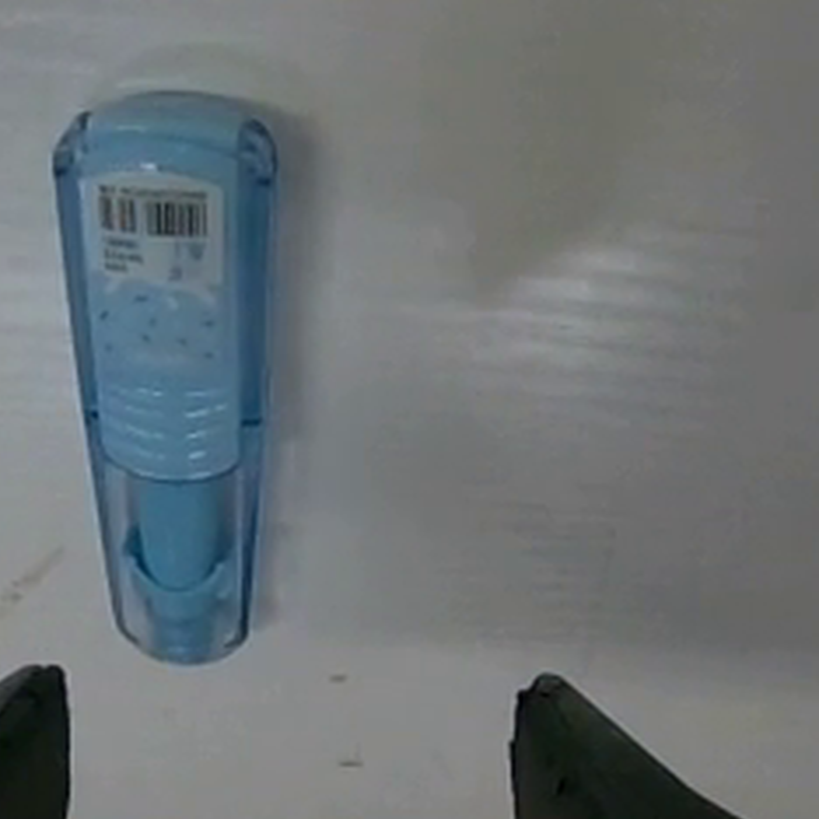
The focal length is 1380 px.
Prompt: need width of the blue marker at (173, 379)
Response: 2.5 centimeters

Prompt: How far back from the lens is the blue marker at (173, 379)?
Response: 17.9 centimeters

